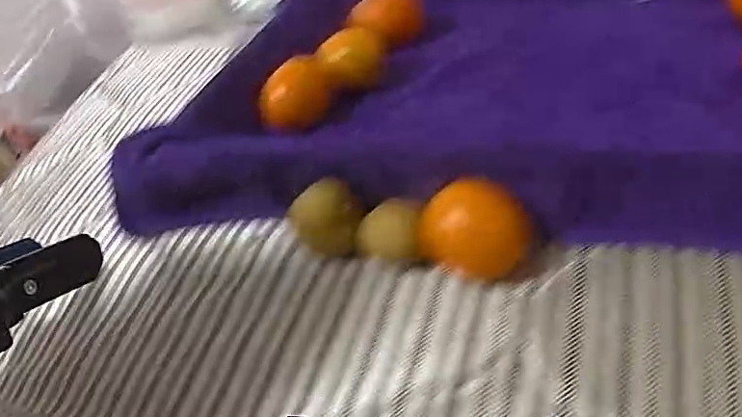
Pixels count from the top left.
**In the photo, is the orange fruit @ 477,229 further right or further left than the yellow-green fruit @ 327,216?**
Right

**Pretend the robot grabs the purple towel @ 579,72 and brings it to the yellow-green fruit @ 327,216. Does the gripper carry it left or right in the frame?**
Left

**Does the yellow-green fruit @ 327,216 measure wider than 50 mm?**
No

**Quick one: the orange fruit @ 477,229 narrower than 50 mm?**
Yes

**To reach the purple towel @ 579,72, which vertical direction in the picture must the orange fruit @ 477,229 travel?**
Up

